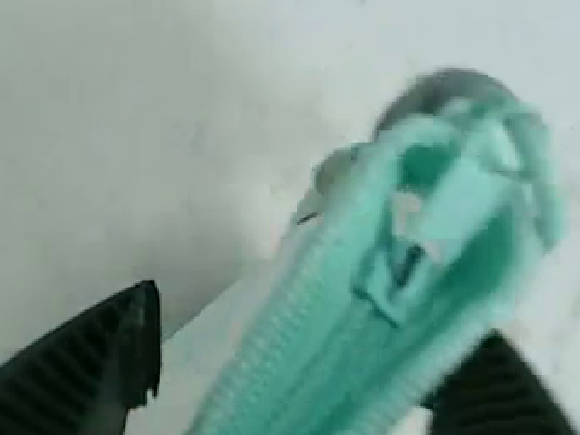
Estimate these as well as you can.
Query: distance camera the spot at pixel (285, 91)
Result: It's 11.0 inches away.
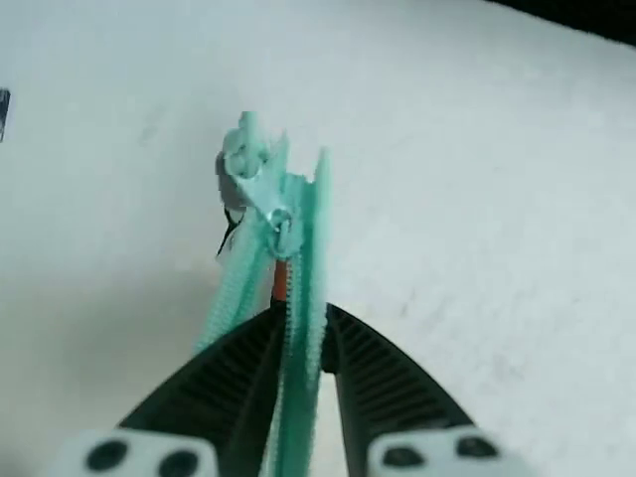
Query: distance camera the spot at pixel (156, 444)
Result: It's 3.0 inches away.
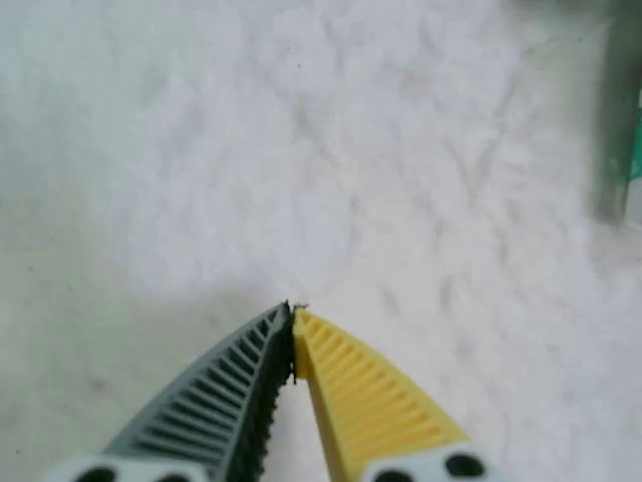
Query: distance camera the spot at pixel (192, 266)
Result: It's 5.8 inches away.
